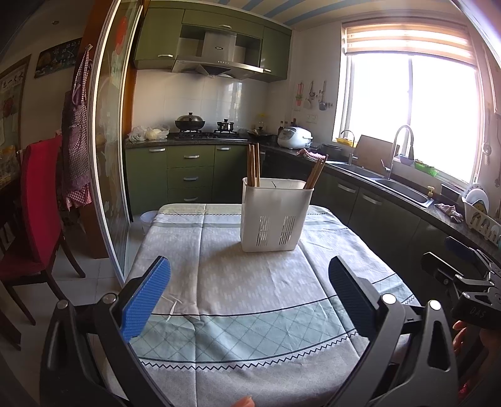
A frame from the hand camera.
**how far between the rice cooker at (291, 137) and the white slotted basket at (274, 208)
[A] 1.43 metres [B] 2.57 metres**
[A]

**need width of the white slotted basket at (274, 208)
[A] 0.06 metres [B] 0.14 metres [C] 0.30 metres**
[B]

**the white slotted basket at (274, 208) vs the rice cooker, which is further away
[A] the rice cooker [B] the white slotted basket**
[A]

